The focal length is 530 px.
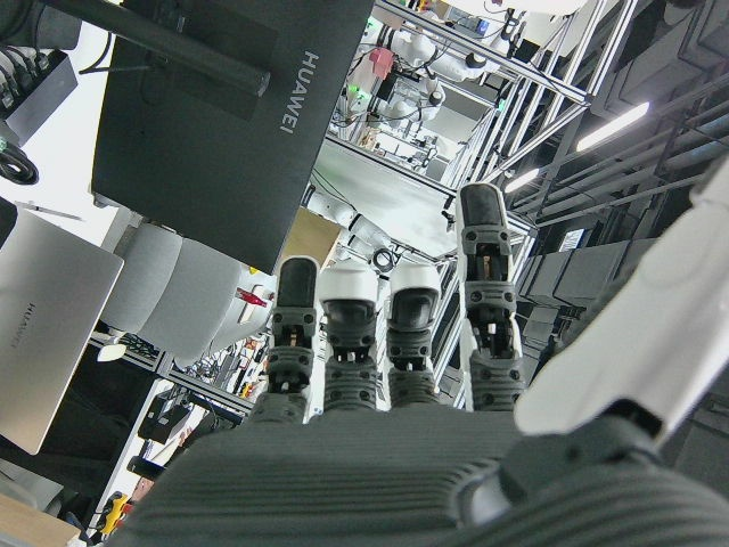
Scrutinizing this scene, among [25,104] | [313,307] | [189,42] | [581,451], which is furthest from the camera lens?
[25,104]

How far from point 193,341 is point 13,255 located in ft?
4.179

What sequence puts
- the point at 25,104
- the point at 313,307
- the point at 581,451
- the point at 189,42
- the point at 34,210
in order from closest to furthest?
the point at 581,451 < the point at 313,307 < the point at 189,42 < the point at 25,104 < the point at 34,210

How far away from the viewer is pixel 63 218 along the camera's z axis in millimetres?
972

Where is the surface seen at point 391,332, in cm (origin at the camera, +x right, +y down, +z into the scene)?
(1.0, 2.2, 21.5)

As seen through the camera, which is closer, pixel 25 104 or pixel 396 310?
pixel 396 310

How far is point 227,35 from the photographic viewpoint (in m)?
0.692

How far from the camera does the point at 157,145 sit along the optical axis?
767 millimetres

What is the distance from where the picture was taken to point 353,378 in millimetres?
199

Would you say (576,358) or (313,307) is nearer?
(576,358)

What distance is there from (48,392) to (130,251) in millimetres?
1307

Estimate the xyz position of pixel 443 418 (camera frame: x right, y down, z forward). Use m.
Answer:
(0.017, 0.031, 0.116)

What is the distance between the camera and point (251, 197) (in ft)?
2.521

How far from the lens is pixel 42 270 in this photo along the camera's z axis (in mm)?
795

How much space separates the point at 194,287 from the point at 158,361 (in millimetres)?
326

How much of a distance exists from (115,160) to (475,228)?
2.444 ft

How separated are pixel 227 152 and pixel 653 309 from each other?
0.730 meters

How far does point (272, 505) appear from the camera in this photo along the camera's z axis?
0.089m

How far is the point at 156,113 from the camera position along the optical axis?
29.39 inches

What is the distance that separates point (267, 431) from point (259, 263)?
2.335ft

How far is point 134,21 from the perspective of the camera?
62.3 cm

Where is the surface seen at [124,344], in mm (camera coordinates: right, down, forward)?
(-911, 255, 1993)

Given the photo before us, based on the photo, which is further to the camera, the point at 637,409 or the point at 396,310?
the point at 396,310
